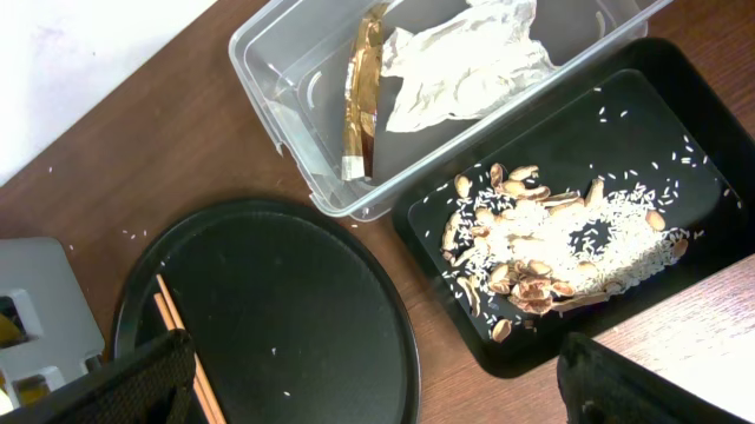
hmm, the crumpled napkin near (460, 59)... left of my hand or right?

right

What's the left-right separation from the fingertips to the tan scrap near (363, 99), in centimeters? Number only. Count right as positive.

-1.2

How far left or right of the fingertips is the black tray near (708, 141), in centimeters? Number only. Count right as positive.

28.4

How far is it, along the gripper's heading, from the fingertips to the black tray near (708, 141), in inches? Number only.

9.8

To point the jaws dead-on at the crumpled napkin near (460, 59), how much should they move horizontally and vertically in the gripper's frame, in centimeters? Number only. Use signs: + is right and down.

(7.9, -5.2)

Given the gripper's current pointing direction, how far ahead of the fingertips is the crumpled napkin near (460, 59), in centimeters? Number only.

31.6

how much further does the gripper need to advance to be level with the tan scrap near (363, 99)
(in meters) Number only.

0.315

